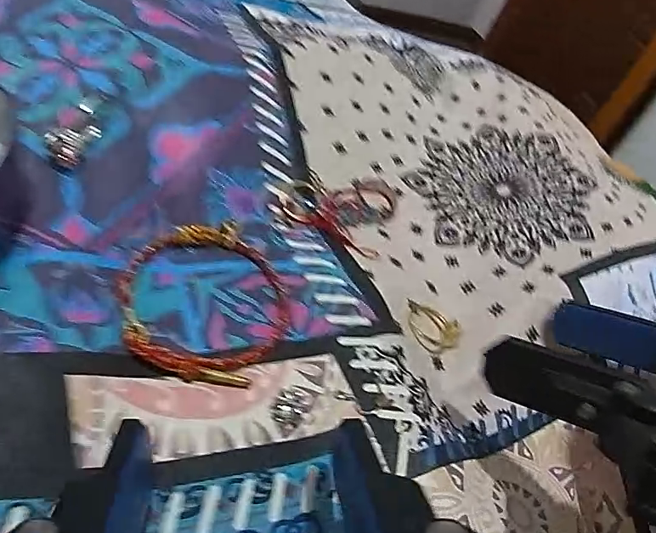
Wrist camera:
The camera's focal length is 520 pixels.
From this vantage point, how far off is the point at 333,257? Around 8.1 inches.
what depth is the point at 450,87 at Around 12.6 inches.
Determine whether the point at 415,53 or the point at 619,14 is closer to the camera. The point at 415,53.
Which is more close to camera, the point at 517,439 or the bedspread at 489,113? The point at 517,439.
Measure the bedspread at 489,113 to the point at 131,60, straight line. Around 8.3 inches.
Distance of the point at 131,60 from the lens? Around 8.1 inches.
